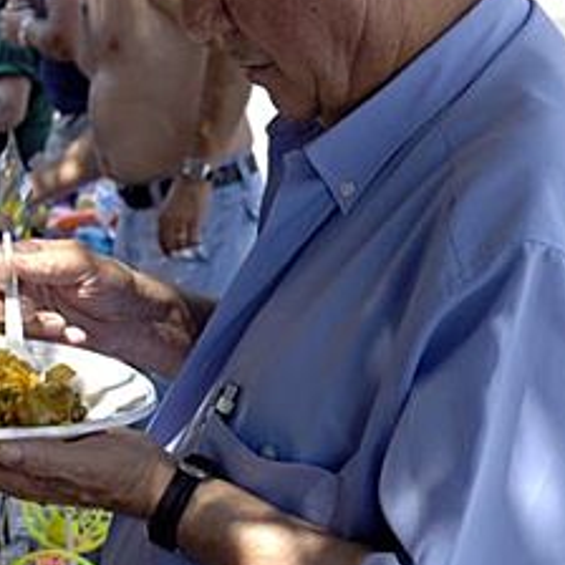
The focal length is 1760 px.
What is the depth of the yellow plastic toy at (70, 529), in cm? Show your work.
Opposite edges: (20, 517), (109, 526)
Physical span ≈ 16.1 cm
Span in the image = √((109 − 20)² + (526 − 517)²) = 89 px
Depth = focal length × physical span ÷ span in the image = 1760 × 16.1 ÷ 89 = 318.4 cm
